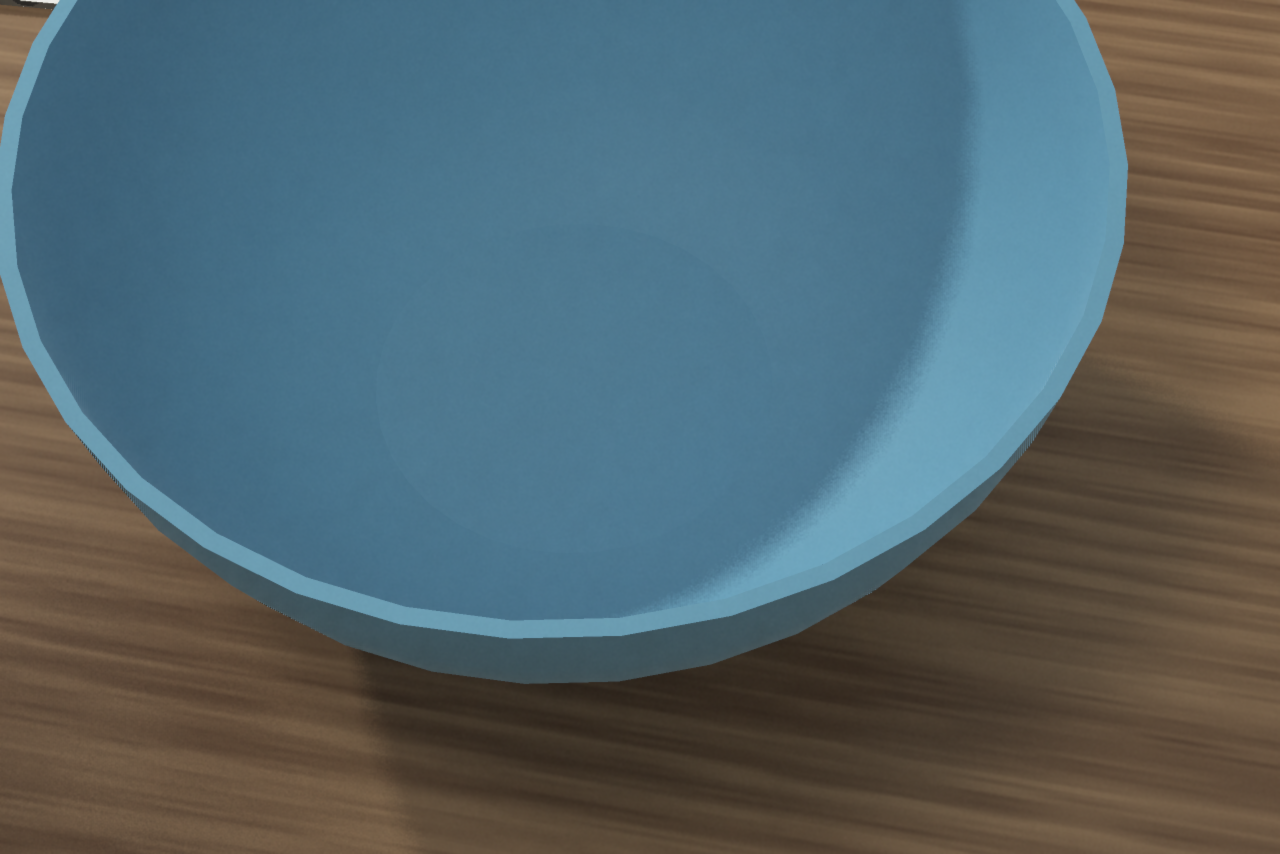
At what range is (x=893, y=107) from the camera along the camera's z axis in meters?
0.47

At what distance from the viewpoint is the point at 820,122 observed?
0.48m

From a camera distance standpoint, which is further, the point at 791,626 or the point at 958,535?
the point at 958,535

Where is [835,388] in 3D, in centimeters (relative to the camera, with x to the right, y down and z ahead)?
(3.7, -0.7, 46.2)

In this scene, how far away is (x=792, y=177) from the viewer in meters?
0.48

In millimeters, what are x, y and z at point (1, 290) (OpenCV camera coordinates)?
(-128, -27, 485)

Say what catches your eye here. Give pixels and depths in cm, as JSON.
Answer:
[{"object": "bowl", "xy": [559, 299], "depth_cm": 47.8}]

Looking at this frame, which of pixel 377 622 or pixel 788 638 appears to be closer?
pixel 377 622

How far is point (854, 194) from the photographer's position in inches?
18.62

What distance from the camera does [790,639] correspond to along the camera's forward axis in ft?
1.45

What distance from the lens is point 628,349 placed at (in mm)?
471

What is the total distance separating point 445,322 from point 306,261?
30mm

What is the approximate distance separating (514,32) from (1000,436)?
14.4cm

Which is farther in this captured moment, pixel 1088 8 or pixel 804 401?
pixel 1088 8

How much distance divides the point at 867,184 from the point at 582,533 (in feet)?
0.29

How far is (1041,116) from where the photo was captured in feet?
1.42

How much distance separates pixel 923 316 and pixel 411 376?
0.325 ft

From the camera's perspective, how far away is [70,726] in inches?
17.03
